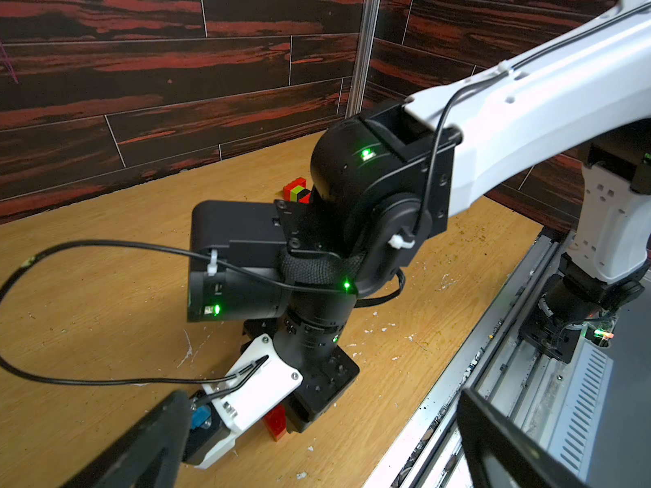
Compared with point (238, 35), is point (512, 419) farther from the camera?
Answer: No.
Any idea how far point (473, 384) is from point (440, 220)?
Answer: Around 0.341 metres.
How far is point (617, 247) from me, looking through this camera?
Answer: Around 0.319 metres.
